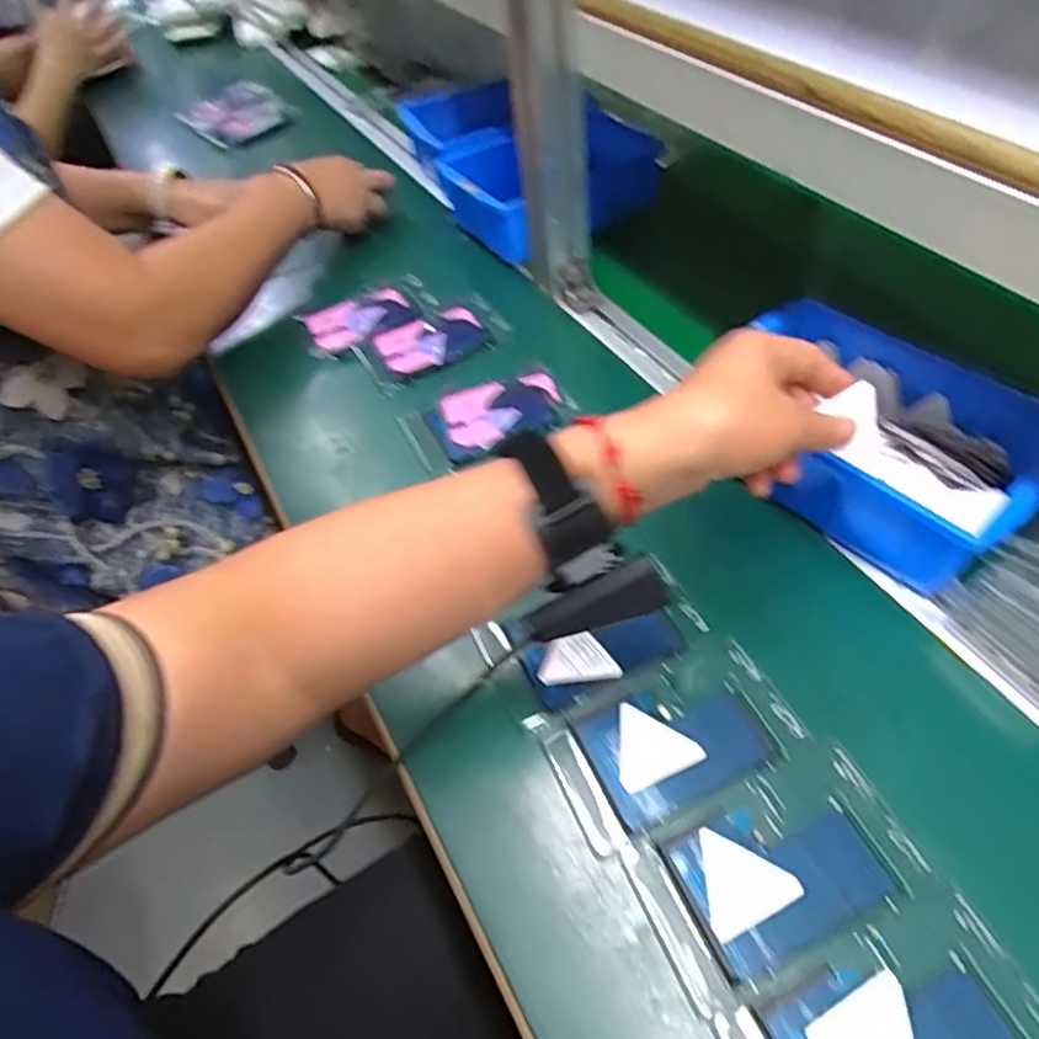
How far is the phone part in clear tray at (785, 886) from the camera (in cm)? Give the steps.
Endpoints: (690, 929), (885, 805)
Physical span ≈ 10.8 cm
Span in pixels = √((885 - 690)² + (929 - 805)²) = 231 px
Focal length ≈ 700 px
Depth = focal length · physical span / span in pixels = 700 · 10.8 / 231 = 32.7 cm
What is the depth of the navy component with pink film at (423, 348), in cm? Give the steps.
Endpoints: (374, 382), (505, 323)
Physical span ≈ 12.6 cm
Span in pixels = √((505 - 374)² + (382 - 323)²) = 144 px
Depth = focal length · physical span / span in pixels = 700 · 12.6 / 144 = 61.2 cm
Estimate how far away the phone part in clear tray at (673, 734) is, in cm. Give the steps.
Endpoints: (565, 798), (774, 687)
Physical span ≈ 12.7 cm
Span in pixels = √((774 - 565)² + (798 - 687)²) = 237 px
Depth = focal length · physical span / span in pixels = 700 · 12.7 / 237 = 37.5 cm
